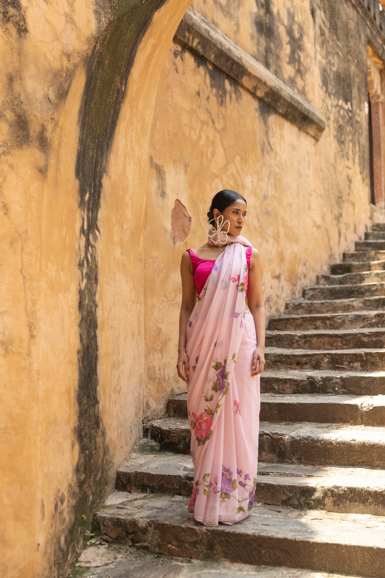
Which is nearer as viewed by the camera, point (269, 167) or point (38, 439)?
point (38, 439)

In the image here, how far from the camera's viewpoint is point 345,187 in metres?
7.78

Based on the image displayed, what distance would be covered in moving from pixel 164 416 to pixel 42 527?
1.62 metres

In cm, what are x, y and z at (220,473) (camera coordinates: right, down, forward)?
(13, 88, 239)

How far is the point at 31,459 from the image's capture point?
210 centimetres

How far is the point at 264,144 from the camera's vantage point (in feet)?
18.3

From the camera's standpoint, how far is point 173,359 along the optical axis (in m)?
3.91

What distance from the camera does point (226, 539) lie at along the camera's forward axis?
232cm

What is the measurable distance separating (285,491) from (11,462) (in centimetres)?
140

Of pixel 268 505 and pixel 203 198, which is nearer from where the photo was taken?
pixel 268 505

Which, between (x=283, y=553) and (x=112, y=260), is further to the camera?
(x=112, y=260)

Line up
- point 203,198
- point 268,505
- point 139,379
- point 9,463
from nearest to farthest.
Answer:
point 9,463
point 268,505
point 139,379
point 203,198

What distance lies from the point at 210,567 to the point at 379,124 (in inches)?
417

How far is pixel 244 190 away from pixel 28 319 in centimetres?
344

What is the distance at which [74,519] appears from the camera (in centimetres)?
246

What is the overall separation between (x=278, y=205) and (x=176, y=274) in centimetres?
231

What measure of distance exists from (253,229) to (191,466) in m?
2.92

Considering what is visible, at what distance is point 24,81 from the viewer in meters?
2.07

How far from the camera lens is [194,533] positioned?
7.82 ft

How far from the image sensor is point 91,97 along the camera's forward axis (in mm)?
2596

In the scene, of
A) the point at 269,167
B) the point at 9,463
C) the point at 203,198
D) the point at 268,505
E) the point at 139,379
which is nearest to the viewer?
the point at 9,463

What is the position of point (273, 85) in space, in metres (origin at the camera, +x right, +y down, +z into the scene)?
(0.91, -2.28, 5.60)

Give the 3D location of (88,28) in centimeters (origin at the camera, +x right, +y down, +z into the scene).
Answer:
(-50, -125, 240)
